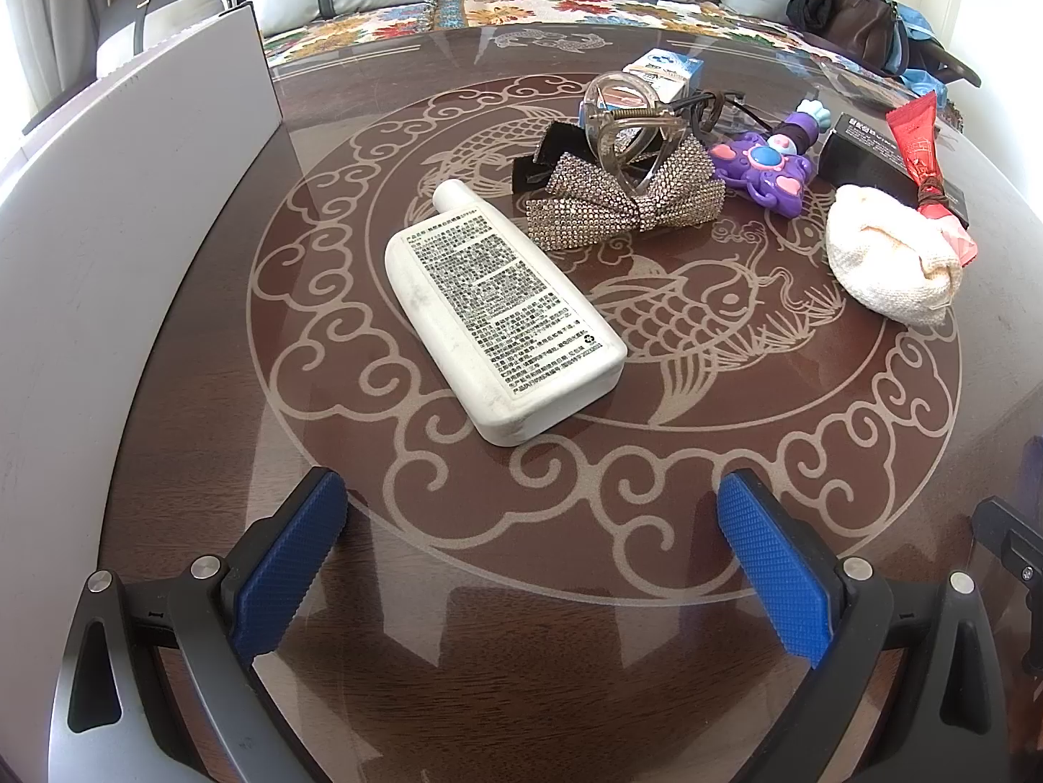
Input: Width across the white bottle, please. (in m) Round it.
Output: 0.05 meters
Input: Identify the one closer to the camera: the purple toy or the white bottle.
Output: The white bottle
